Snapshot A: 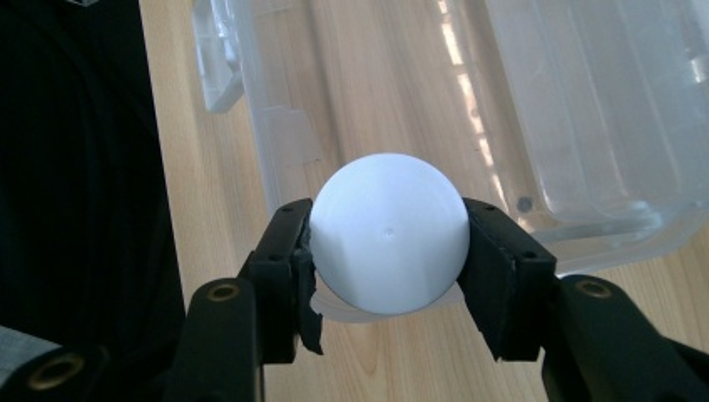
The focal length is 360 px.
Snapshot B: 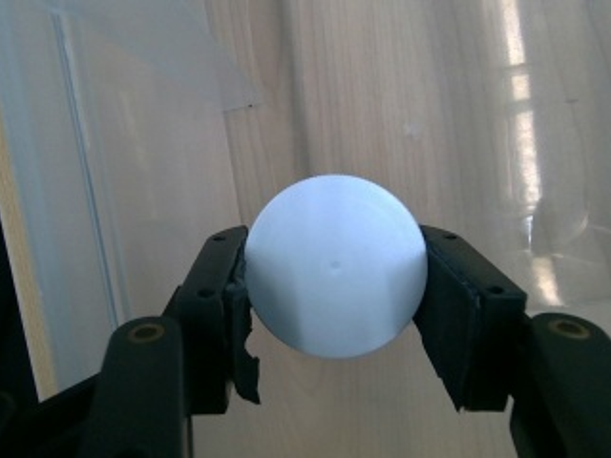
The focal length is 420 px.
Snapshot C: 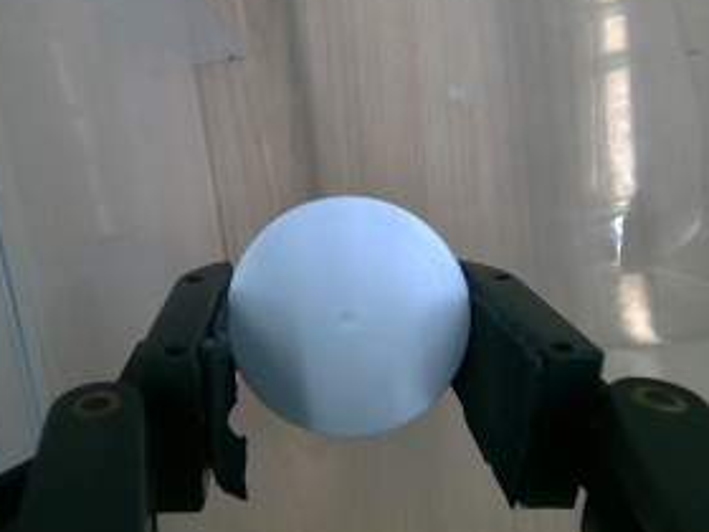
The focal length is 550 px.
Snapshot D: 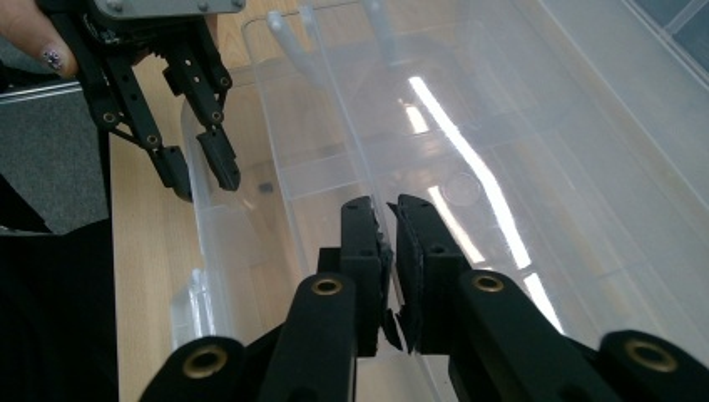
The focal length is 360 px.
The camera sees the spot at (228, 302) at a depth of 7.6 inches.
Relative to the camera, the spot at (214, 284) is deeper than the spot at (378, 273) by 4.2 inches.
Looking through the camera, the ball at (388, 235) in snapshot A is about 3.4 inches away.
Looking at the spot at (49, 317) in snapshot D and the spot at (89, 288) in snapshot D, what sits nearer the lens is the spot at (49, 317) in snapshot D.
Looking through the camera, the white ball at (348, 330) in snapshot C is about 3.4 inches away.
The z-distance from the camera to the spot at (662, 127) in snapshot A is 10.3 inches.
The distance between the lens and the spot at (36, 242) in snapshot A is 9.9 inches.
